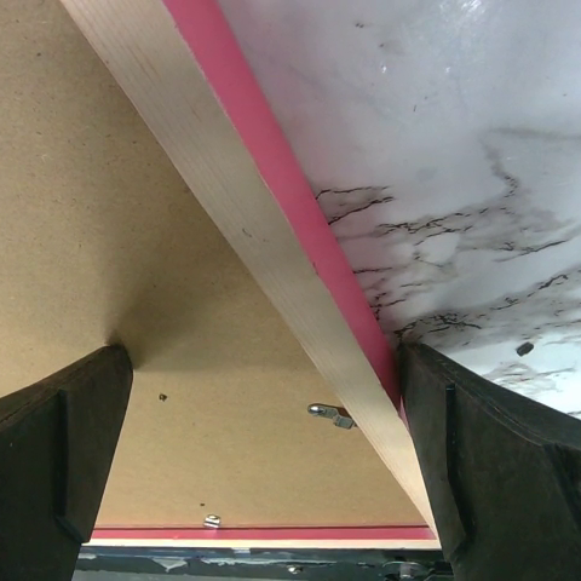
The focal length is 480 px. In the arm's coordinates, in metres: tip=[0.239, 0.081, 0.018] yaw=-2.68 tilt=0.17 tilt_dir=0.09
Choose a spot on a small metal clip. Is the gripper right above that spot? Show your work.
Small metal clip: at (321, 410)
Going straight down, the gripper lands at: (264, 350)
Error right in the image ≈ 0.019 m
Error up in the image ≈ -0.033 m
Image right, in the arm's axes = (cos(yaw), sin(yaw)) = (cos(-2.68), sin(-2.68)) = (-0.895, -0.445)
Image up, in the arm's axes = (-sin(yaw), cos(yaw)) = (0.445, -0.895)
Move = error right × image right + error up × image up = 0.019 × (-0.895, -0.445) + (-0.033) × (0.445, -0.895) = (-0.032, 0.021) m
Target = tip + move = (0.239, 0.081) + (-0.032, 0.021) = (0.207, 0.102) m
Distance to move = √((-0.032)² + 0.021²) = 0.038 m
Lined up (within 0.02 m)? 0.038 ≥ 0.02, so no
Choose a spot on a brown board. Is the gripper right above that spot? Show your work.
Brown board: at (52, 235)
Going straight down, the gripper lands at: (264, 350)
Error right in the image ≈ -0.056 m
Error up in the image ≈ 0.041 m
Image right, in the arm's axes = (cos(yaw), sin(yaw)) = (cos(-2.68), sin(-2.68)) = (-0.895, -0.445)
Image up, in the arm's axes = (-sin(yaw), cos(yaw)) = (0.445, -0.895)
Move = error right × image right + error up × image up = -0.056 × (-0.895, -0.445) + 0.041 × (0.445, -0.895) = (0.068, -0.012) m
Target = tip + move = (0.239, 0.081) + (0.068, -0.012) = (0.307, 0.069) m
Distance to move = √(0.068² + (-0.012)²) = 0.069 m
Lined up (within 0.02 m)? 0.069 ≥ 0.02, so no
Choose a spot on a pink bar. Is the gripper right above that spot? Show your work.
Pink bar: at (200, 21)
Going straight down, the gripper lands at: (264, 350)
Error right in the image ≈ -0.007 m
Error up in the image ≈ 0.095 m
Image right, in the arm's axes = (cos(yaw), sin(yaw)) = (cos(-2.68), sin(-2.68)) = (-0.895, -0.445)
Image up, in the arm's axes = (-sin(yaw), cos(yaw)) = (0.445, -0.895)
Move = error right × image right + error up × image up = -0.007 × (-0.895, -0.445) + 0.095 × (0.445, -0.895) = (0.049, -0.082) m
Target = tip + move = (0.239, 0.081) + (0.049, -0.082) = (0.288, -0.001) m
Distance to move = √(0.049² + (-0.082)²) = 0.096 m
Lined up (within 0.02 m)? 0.096 ≥ 0.02, so no
